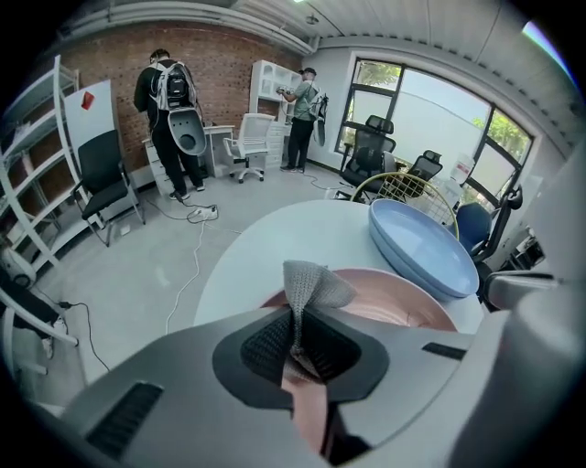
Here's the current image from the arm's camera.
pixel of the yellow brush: Not found.
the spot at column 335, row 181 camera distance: 233 cm.
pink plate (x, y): column 394, row 306
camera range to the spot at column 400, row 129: 169 cm.
